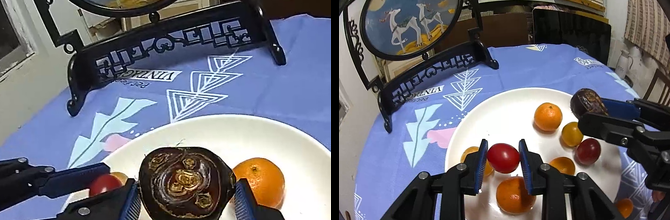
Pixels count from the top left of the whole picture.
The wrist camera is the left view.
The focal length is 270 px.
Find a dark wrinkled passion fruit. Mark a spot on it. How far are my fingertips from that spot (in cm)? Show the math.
Where the fingertips would meet: pixel (190, 191), depth ~ 12.9 cm
Dark wrinkled passion fruit: pixel (187, 196), depth ~ 10.7 cm
Forward = object depth - fingertip depth = 10.7 - 12.9 = -2.2 cm
Right of the fingertips ~ -0.2 cm
Down from the fingertips ~ -0.4 cm
Distance = sqrt(forward**2 + right**2 + down**2) = sqrt((-2.2)**2 + (-0.2)**2 + (-0.4)**2) = 2.2 cm
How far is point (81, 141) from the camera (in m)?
0.386
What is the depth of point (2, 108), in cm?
110.4
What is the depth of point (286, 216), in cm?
19.5
